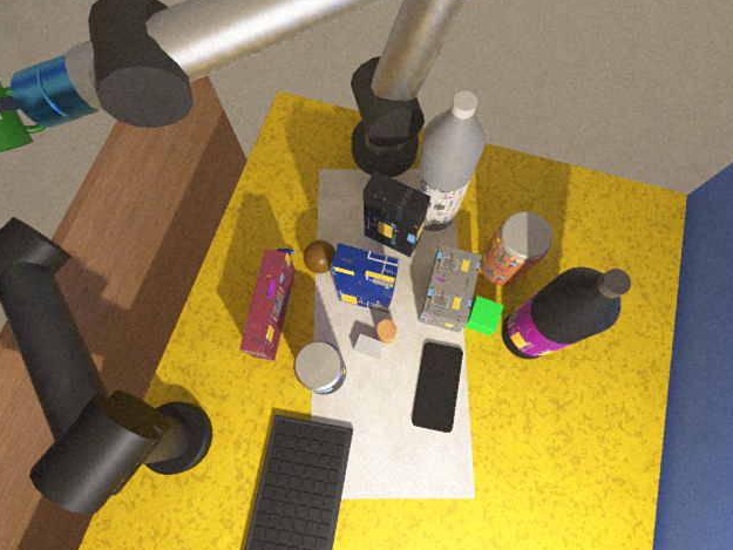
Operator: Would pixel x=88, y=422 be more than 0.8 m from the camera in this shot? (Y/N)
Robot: N
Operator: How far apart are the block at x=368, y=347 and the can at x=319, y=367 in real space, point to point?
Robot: 0.120 m
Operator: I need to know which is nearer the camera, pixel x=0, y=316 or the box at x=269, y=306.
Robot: The box at x=269, y=306
